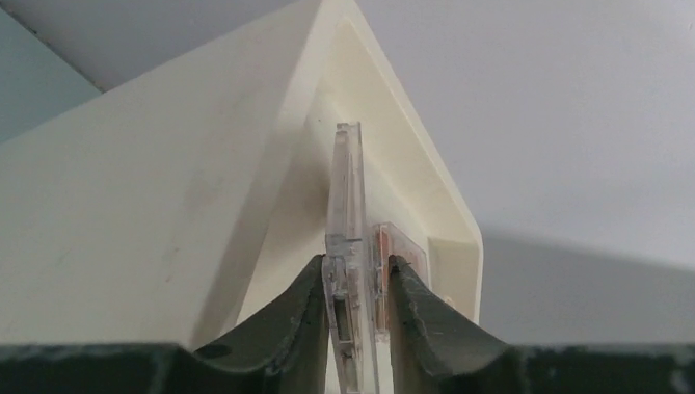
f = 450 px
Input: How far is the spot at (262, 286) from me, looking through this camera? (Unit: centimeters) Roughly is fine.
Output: 17 centimeters
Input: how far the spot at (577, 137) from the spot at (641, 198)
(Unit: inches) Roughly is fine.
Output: 5 inches
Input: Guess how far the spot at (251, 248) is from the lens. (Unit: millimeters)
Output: 145 millimeters
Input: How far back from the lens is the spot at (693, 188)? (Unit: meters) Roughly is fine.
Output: 0.46 meters
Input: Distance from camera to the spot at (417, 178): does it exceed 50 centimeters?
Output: No
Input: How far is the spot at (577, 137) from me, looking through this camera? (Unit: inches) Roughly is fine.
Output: 17 inches
